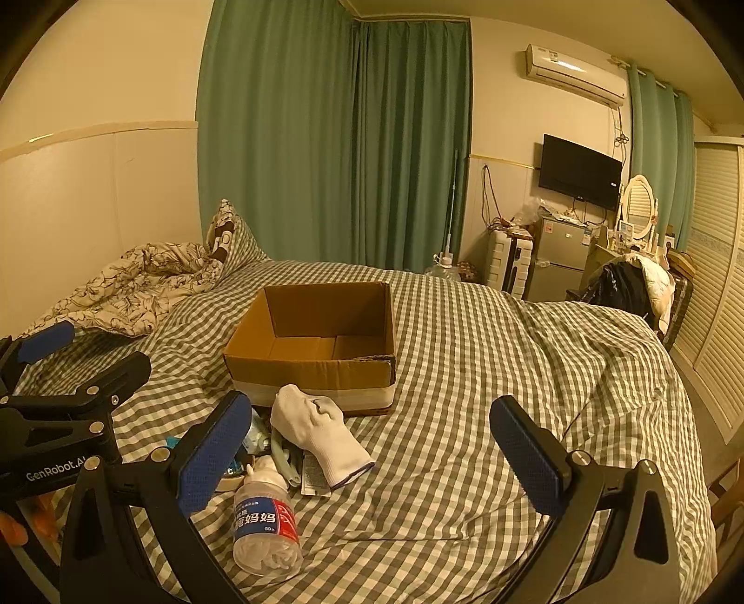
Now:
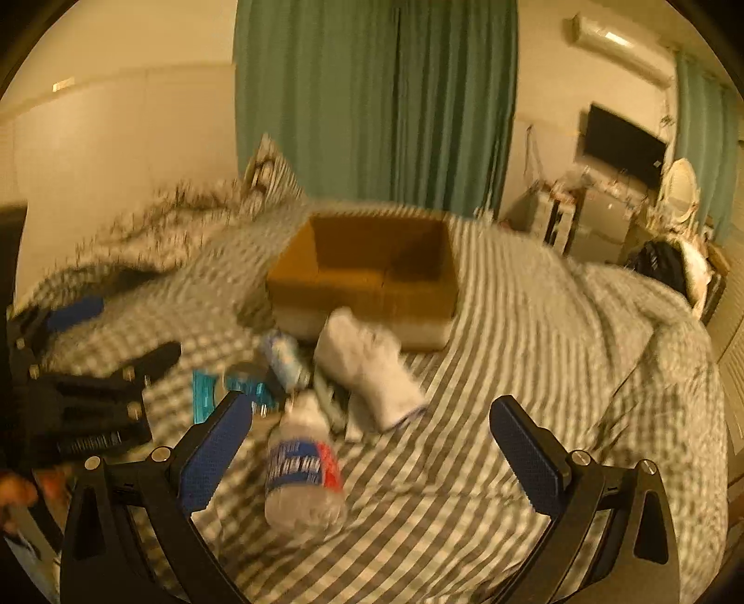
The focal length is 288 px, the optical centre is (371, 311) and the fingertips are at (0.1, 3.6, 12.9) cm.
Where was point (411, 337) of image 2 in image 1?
[355, 402]
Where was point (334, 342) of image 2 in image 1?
[285, 412]
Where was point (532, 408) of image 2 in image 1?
[477, 455]
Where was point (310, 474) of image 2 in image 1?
[268, 525]
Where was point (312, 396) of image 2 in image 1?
[270, 458]
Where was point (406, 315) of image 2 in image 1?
[349, 384]
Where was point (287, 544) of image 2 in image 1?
[255, 583]
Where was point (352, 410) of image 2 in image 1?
[305, 469]
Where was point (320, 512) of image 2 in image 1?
[281, 557]
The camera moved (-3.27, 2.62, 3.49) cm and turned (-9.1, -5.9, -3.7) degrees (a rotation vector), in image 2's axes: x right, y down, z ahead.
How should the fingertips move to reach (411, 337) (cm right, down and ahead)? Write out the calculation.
Match in image 1: (355, 402)
Lens distortion: small
Without the rotation = (355, 402) rotated by (9.1, 5.9, 3.7) degrees = (381, 353)
Disparity in x = 381 - 411 = -30 px
Pixels from centre = 381 - 371 = 10 px
Depth = (focal length * move right - pixels from centre * move ahead) / disparity = (288 * (-3.27) - 10 * 3.49) / (-30) = (-941.76 - 34.9) / (-30) = -976.66 / (-30) = 32.6 cm
Right of the camera = (x - centre x) * depth / focal length = (411 - 371) * 32.6 / 288 = 4.5 cm
Down from the camera = (y - centre y) * depth / focal length = (337 - 311) * 32.6 / 288 = 2.9 cm
From the fingertips = (right, down, depth) - fingertips = (4.5, 2.9, 32.6) - (0.1, 3.6, 12.9) = (4.4, -0.7, 19.7) cm
Between the fingers? no
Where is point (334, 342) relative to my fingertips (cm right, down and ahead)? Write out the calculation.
Match in image 1: (285, 412)
Lens distortion: too large to triangulate
Depth: about 27.2 cm
Right of the camera = (x - centre x) * depth / focal length = (334 - 371) * 27.2 / 288 = -3.5 cm
Down from the camera = (y - centre y) * depth / focal length = (342 - 311) * 27.2 / 288 = 2.9 cm
From the fingertips = (right, down, depth) - fingertips = (-3.5, 2.9, 27.2) - (0.1, 3.6, 12.9) = (-3.6, -0.7, 14.3) cm
Between the fingers? no
